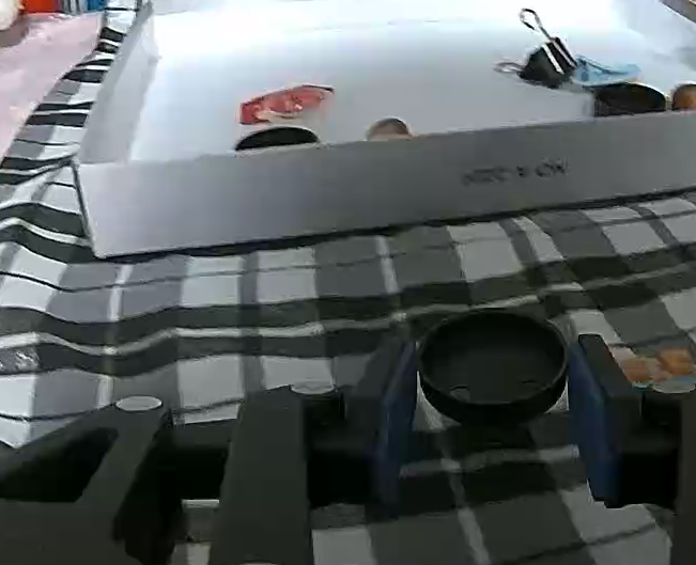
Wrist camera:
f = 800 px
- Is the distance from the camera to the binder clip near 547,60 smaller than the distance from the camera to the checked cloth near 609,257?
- No.
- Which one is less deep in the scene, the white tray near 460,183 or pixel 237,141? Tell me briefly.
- Looks like the white tray near 460,183.
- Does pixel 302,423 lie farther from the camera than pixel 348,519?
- No.
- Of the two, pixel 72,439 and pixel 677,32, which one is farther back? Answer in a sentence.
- I'd go with pixel 677,32.
